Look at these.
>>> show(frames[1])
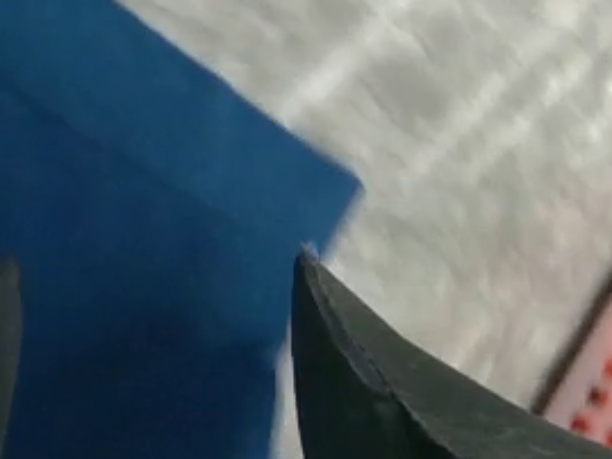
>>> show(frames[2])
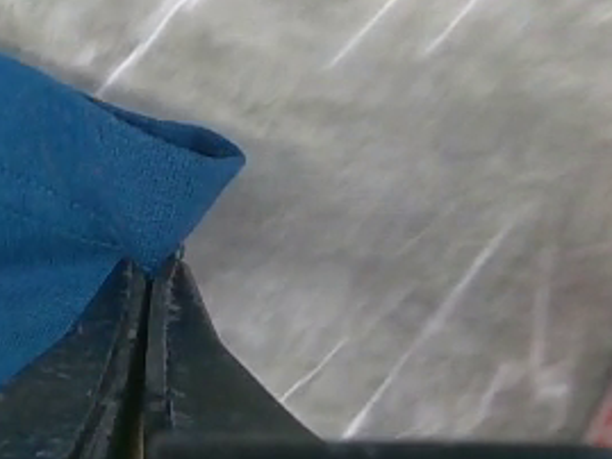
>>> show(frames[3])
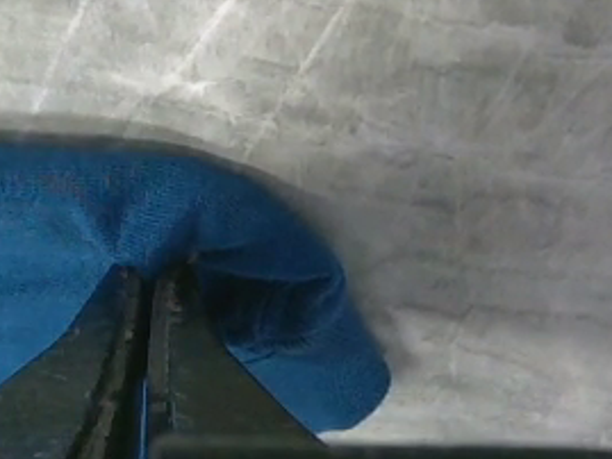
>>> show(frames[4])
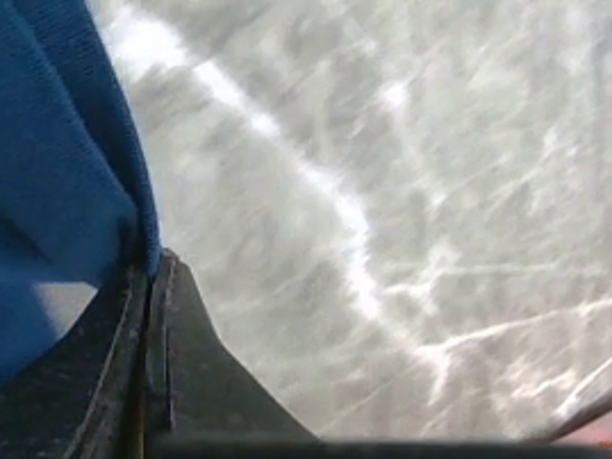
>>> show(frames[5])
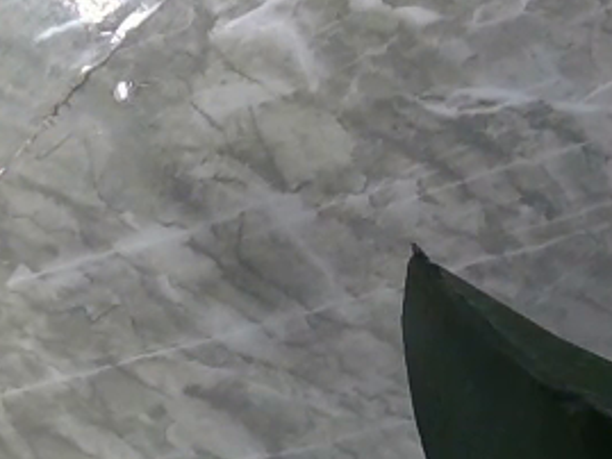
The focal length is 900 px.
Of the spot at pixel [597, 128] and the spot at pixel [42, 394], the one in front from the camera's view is the spot at pixel [597, 128].
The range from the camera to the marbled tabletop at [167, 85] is 19.7 centimetres.
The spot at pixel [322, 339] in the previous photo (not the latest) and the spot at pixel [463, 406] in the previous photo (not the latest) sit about 6.7 centimetres from each other.
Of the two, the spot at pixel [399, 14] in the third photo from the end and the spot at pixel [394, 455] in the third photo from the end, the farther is the spot at pixel [399, 14] in the third photo from the end.
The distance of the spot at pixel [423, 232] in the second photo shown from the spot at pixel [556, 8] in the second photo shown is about 7.2 centimetres.
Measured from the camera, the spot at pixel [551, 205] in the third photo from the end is 12.8 centimetres away.
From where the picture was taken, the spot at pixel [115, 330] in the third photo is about 10.9 centimetres away.
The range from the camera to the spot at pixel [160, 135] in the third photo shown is 13.5 centimetres.
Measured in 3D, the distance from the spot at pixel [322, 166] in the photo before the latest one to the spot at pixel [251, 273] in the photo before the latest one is 3.1 centimetres.
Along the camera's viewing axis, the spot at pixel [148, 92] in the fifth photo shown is 19.8 centimetres out.
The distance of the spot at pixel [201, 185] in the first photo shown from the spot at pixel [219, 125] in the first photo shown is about 1.3 centimetres.
